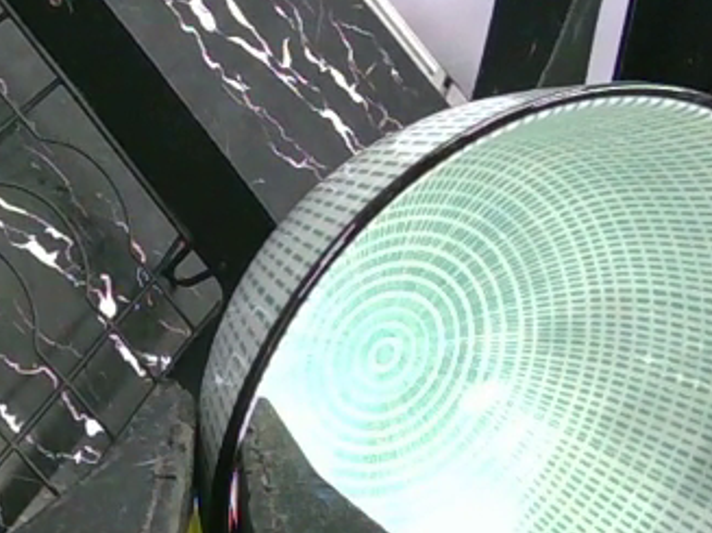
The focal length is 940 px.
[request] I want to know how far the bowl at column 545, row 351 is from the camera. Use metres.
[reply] Approx. 0.178 metres.
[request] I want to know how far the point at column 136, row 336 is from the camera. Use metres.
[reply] Approx. 0.424 metres.
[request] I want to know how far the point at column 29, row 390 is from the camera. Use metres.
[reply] Approx. 0.375 metres.
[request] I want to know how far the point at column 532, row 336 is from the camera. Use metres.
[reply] Approx. 0.177 metres.
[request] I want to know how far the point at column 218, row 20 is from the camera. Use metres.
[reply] Approx. 0.536 metres.
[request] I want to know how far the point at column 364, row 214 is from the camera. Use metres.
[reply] Approx. 0.119 metres.
